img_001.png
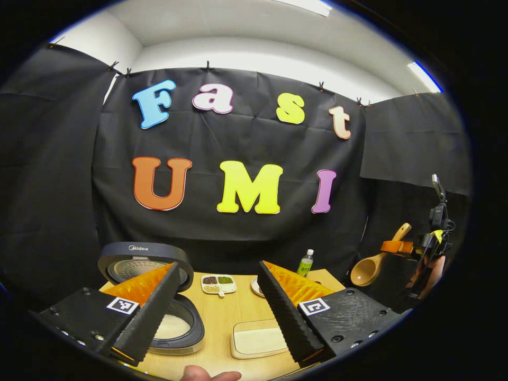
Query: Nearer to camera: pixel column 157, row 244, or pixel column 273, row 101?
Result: pixel column 157, row 244
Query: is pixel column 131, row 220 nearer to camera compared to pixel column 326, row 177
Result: yes
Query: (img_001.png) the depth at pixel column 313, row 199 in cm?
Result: 91.7 centimetres
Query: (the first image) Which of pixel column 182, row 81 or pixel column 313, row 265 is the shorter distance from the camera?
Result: pixel column 182, row 81
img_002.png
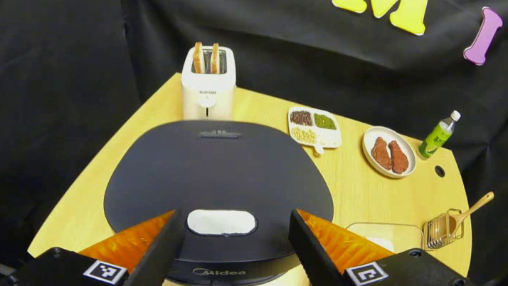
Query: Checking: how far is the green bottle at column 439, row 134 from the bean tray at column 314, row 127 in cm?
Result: 39.1 centimetres
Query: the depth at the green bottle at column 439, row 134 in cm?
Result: 50.1 centimetres
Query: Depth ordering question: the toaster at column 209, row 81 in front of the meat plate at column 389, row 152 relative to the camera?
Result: yes
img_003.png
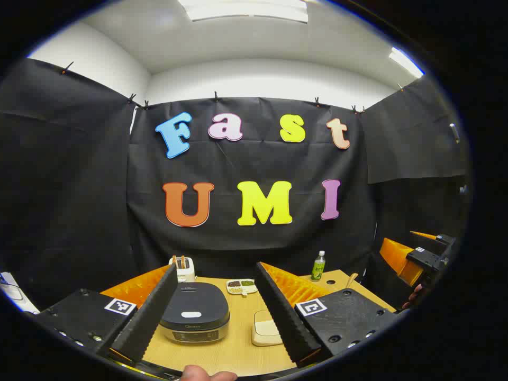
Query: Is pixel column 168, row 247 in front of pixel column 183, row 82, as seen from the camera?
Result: yes
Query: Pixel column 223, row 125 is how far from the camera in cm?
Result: 97.6 centimetres
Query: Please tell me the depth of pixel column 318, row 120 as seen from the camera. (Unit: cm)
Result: 107.2 centimetres
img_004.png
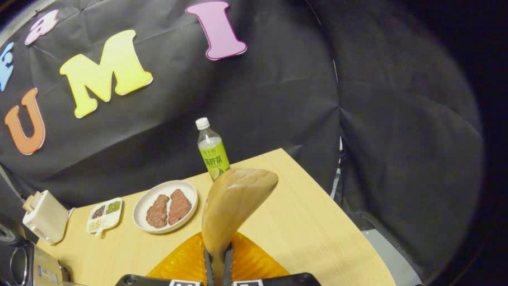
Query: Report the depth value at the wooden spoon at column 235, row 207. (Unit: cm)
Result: 8.5 centimetres
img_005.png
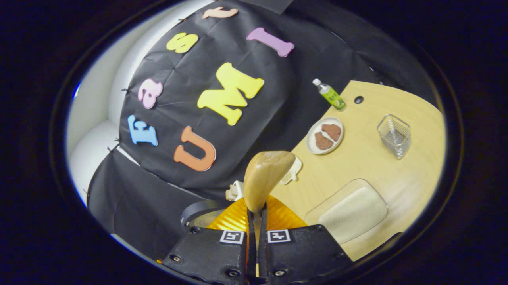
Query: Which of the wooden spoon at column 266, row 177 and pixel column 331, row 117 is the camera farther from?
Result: pixel column 331, row 117
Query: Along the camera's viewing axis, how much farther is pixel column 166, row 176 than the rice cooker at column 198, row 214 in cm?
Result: 49.2 centimetres
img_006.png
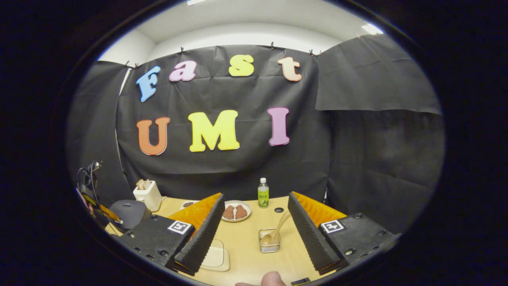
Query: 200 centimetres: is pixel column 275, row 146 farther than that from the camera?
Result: no
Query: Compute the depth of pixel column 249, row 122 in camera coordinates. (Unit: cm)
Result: 89.4 centimetres
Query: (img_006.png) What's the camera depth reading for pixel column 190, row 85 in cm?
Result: 76.8 centimetres
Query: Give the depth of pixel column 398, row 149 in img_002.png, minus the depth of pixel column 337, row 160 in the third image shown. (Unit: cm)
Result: -47.7 centimetres
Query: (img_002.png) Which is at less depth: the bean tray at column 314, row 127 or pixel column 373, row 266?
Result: pixel column 373, row 266
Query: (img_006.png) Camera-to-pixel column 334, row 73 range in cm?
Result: 67.0 centimetres
